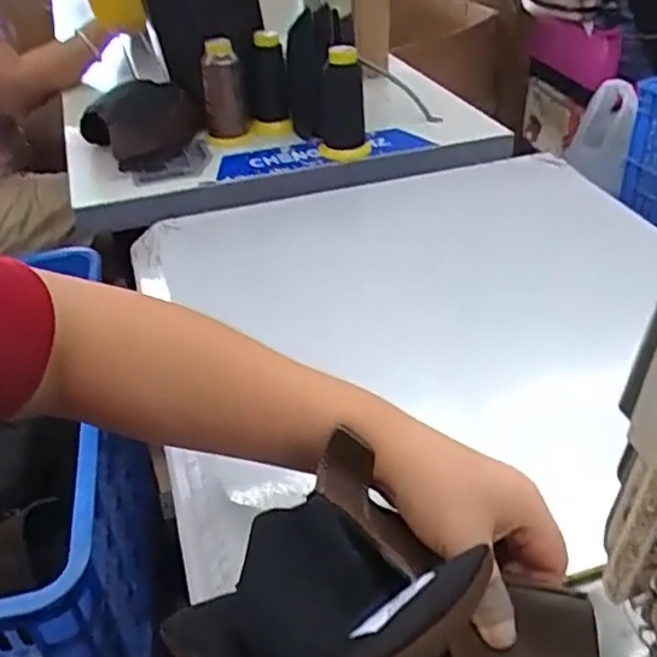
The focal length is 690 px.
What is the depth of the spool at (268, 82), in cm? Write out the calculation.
Edges: (263, 30), (272, 133)
Physical size ≈ 12.6 cm
Size in the image = √((272 - 263)² + (133 - 30)²) = 103 px
Distance from the camera = focal length × physical size / size in the image = 690 × 12.6 / 103 = 84.4 cm
